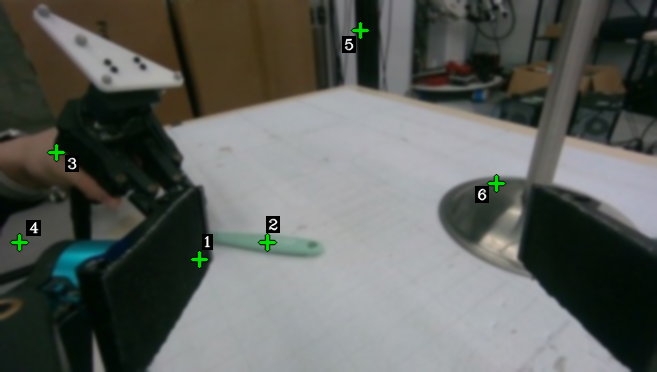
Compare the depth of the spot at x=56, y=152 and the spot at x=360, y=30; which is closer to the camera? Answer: spot at x=56, y=152
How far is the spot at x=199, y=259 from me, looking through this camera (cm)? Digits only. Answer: 8.1
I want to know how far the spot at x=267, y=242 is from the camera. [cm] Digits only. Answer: 27.1
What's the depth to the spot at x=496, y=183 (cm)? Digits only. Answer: 33.0
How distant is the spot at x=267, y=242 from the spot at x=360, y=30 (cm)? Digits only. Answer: 136.5
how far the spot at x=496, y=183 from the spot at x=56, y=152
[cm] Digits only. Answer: 38.8
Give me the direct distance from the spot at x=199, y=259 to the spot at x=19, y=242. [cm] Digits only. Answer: 213.0
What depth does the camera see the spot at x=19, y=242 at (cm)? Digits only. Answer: 161.4
